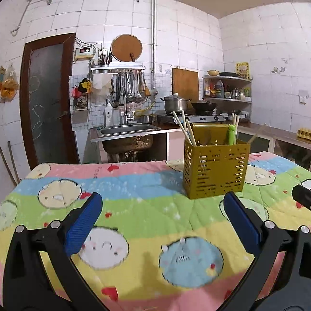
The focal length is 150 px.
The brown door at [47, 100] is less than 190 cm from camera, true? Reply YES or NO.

YES

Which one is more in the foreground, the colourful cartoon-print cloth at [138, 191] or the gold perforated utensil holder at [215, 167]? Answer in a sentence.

Of the colourful cartoon-print cloth at [138, 191] and the gold perforated utensil holder at [215, 167], the lower depth value goes to the gold perforated utensil holder.

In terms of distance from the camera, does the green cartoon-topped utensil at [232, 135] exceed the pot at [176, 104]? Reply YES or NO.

NO

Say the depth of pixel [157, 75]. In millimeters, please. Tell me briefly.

The depth of pixel [157, 75] is 1567 mm.

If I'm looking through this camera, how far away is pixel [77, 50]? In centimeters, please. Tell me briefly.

Pixel [77, 50] lies at roughly 107.2 cm from the camera.

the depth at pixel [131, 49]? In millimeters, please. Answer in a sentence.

From where the picture was taken, pixel [131, 49] is about 1327 mm away.

